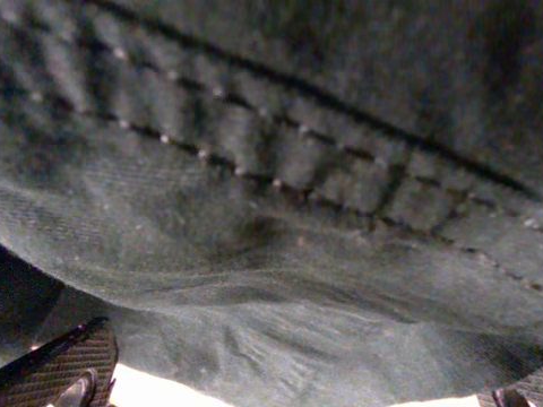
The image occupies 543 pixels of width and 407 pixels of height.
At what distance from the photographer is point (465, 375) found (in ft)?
0.257

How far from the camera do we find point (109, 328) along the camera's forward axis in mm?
93

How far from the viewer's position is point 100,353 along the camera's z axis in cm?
8.9

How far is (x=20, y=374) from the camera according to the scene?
0.218 ft

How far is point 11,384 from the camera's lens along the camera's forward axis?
6.4cm

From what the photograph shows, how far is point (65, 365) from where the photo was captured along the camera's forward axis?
7.6 centimetres

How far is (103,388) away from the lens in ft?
0.300

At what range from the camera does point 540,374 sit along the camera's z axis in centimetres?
6.6

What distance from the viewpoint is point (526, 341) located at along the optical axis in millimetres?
67
